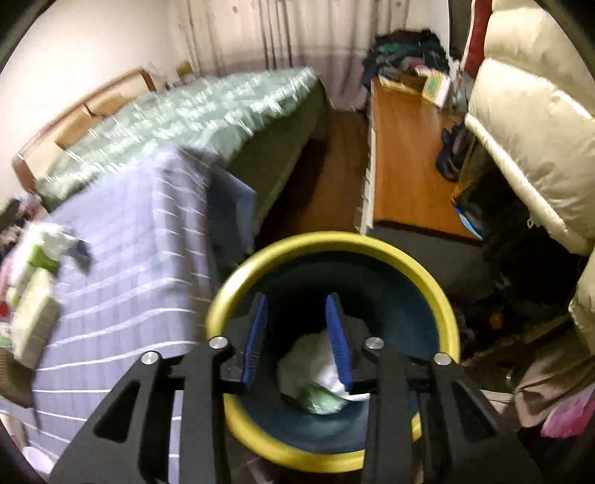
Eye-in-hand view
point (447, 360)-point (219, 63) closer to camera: point (447, 360)
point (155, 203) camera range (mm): 216
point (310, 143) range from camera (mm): 1869
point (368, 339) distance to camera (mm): 79
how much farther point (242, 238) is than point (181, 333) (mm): 374
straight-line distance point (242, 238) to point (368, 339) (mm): 467
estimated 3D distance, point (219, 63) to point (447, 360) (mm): 3286
